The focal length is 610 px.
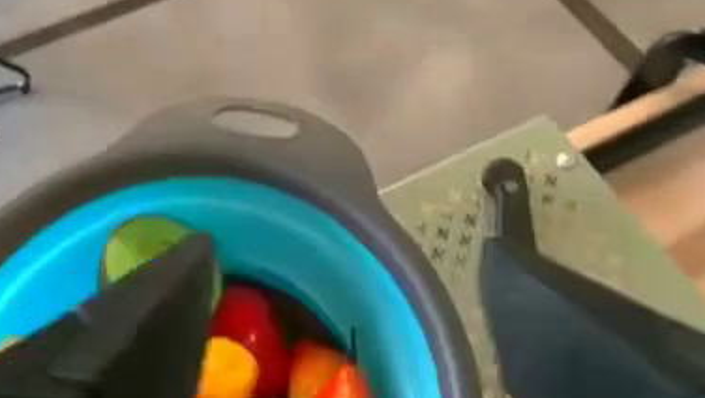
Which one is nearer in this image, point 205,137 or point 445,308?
point 445,308

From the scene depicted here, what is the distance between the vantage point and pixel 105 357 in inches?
2.45

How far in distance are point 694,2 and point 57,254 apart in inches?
78.39

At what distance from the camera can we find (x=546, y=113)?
160.8 centimetres

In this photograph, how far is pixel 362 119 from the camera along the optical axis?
158.6 cm

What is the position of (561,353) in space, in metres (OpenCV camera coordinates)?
(0.027, 0.020, 0.083)

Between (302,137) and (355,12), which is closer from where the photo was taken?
(302,137)

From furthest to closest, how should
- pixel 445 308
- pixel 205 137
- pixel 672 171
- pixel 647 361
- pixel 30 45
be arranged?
1. pixel 30 45
2. pixel 672 171
3. pixel 205 137
4. pixel 445 308
5. pixel 647 361

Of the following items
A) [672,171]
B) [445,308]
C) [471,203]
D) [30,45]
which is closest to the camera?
[445,308]

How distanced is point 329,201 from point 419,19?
1629 millimetres

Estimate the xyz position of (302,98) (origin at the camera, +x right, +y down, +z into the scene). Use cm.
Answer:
(-13.7, -27.0, 161.6)

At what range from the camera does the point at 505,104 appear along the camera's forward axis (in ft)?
5.312

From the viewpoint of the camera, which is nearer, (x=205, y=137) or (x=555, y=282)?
(x=555, y=282)

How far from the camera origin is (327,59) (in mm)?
1684

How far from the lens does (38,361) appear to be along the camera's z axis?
0.061m

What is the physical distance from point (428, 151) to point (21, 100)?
110.5 centimetres

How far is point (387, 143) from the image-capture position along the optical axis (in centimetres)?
155.2

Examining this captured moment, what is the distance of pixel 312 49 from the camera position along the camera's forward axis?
1.698 m

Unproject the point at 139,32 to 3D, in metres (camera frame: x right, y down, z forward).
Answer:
(-0.628, -0.489, 1.709)

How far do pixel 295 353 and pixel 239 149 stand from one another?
8.9 cm

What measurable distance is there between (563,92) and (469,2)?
0.394m

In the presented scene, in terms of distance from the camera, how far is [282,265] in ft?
0.857

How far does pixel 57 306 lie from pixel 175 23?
1644 millimetres
